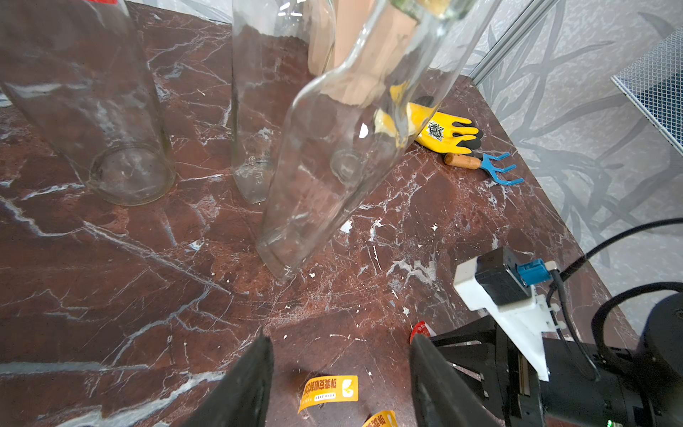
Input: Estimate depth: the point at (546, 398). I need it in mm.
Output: About 187 mm.
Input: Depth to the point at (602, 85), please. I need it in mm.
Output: About 535 mm.
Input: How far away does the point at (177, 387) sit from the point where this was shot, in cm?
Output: About 19.3 cm.
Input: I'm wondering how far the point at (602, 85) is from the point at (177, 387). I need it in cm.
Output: About 89.0 cm.
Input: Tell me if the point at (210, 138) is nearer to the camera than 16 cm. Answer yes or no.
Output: No.
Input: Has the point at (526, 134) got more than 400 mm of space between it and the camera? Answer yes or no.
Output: Yes.
